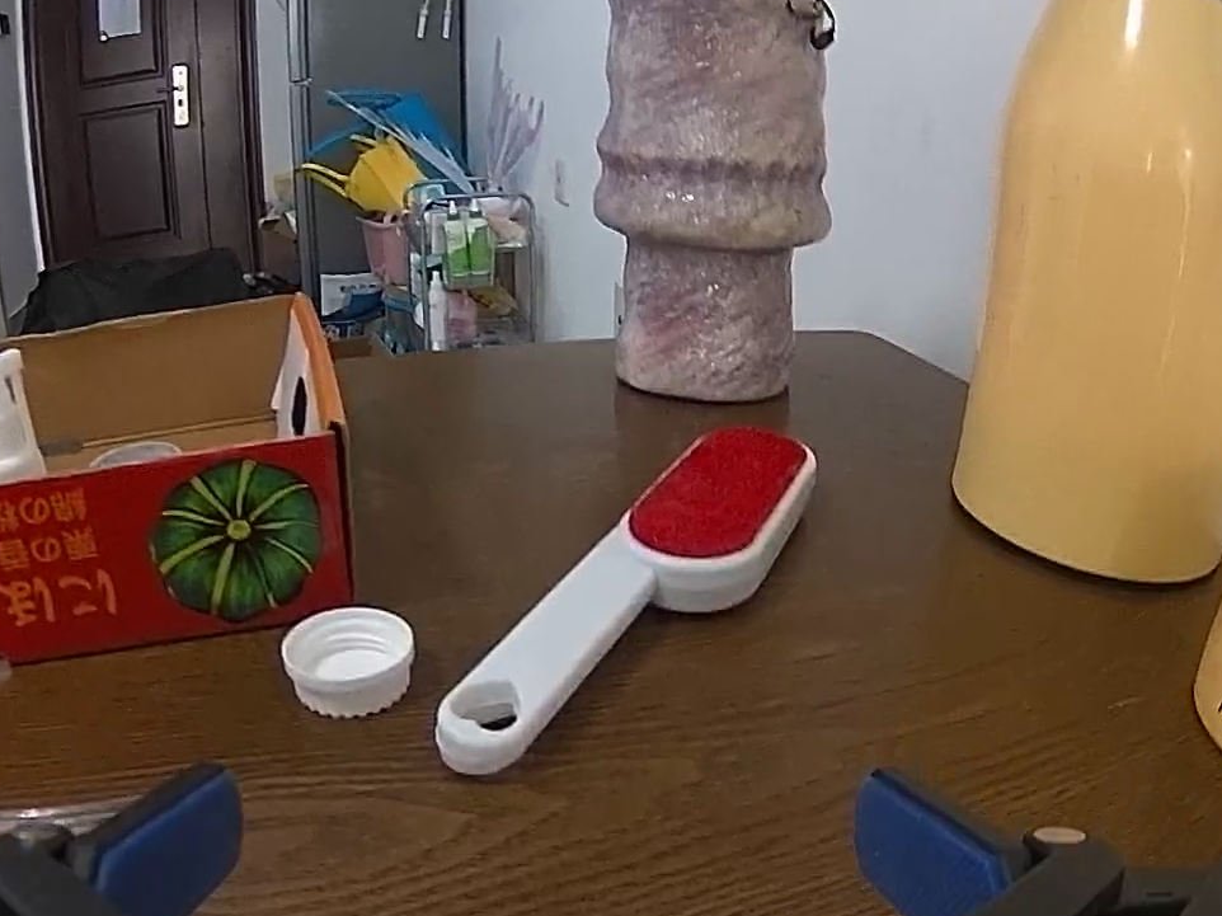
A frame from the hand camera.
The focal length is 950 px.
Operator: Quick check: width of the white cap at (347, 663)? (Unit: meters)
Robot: It measures about 0.041 meters.
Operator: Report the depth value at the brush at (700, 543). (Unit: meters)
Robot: Somewhere near 0.330 meters.
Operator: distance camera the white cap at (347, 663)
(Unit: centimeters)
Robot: The camera is 28.6 centimeters from the white cap at (347, 663).
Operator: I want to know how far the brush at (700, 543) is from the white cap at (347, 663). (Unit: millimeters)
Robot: Best guess: 129 millimeters.
